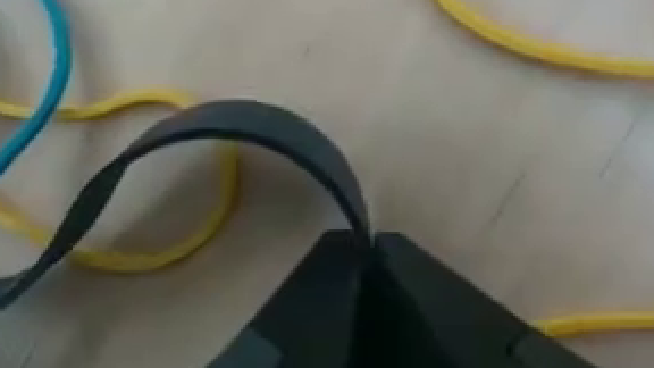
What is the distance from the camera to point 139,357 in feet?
0.380

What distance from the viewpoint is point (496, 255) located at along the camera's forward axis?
109 millimetres

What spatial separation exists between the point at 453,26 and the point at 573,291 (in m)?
0.042

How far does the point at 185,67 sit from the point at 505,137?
0.162ft

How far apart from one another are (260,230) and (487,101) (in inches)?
1.53

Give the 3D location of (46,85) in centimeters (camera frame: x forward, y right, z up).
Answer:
(11.5, -4.5, 1.6)

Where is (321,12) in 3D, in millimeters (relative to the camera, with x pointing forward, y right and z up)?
(110, -1, 26)

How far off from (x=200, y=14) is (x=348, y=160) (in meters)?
0.032

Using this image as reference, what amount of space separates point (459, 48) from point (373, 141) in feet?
0.061

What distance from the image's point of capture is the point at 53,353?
4.62 inches

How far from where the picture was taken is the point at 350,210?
0.343 feet

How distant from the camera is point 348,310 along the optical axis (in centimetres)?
8.0

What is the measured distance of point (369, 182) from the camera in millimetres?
110

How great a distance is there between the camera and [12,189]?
0.383ft

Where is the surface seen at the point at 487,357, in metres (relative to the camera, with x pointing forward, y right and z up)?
(0.069, 0.015, -0.016)

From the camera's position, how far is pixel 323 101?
0.362ft

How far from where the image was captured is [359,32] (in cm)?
10.9

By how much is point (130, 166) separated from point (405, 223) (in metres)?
0.043
